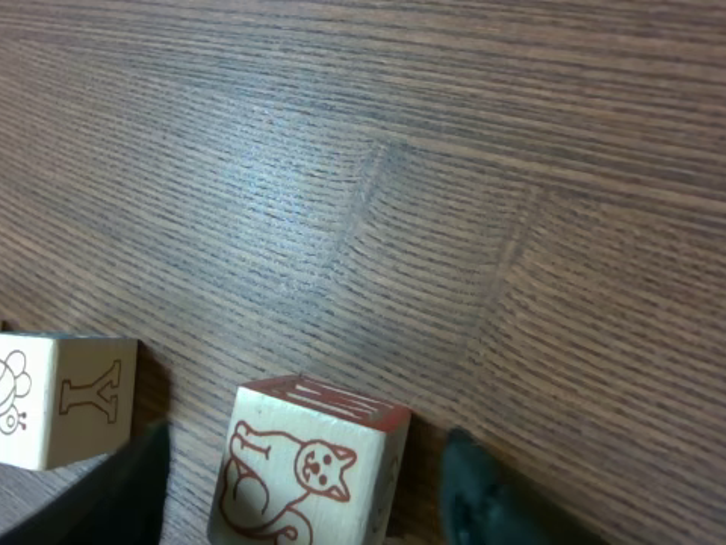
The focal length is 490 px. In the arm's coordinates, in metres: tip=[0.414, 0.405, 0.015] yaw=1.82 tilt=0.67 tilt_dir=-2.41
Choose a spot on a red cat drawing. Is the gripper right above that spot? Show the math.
Red cat drawing: at (310, 464)
Going straight down, the gripper lands at: (304, 451)
Gap right in the image: about 0.005 m
Gap up in the image: about -0.001 m
Image right, in the arm's axes = (cos(yaw), sin(yaw)) = (cos(1.82), sin(1.82)) = (-0.247, 0.969)
Image up, in the arm's axes = (-sin(yaw), cos(yaw)) = (-0.969, -0.247)
Move = gap right * image right + gap up * image up = 0.005 * (-0.247, 0.969) + (-0.001) * (-0.969, -0.247) = (0.000, 0.005) m
Target = tip + move = (0.414, 0.405) + (0.000, 0.005) = (0.414, 0.410) m
Length of the move = sqrt(0.000^2 + 0.005^2) = 0.005 m
Lined up (within 0.02 m)? 0.005 < 0.02, so yes
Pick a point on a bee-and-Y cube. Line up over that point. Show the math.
Bee-and-Y cube: at (46, 397)
Going straight down, the gripper lands at: (304, 451)
Gap right in the image: about -0.061 m
Gap up in the image: about 0.007 m
Image right, in the arm's axes = (cos(yaw), sin(yaw)) = (cos(1.82), sin(1.82)) = (-0.247, 0.969)
Image up, in the arm's axes = (-sin(yaw), cos(yaw)) = (-0.969, -0.247)
Move = gap right * image right + gap up * image up = -0.061 * (-0.247, 0.969) + 0.007 * (-0.969, -0.247) = (0.008, -0.061) m
Target = tip + move = (0.414, 0.405) + (0.008, -0.061) = (0.422, 0.344) m
Length of the move = sqrt(0.008^2 + (-0.061)^2) = 0.062 m
Already lined up (within 0.02 m)? 0.062 >= 0.02, so no
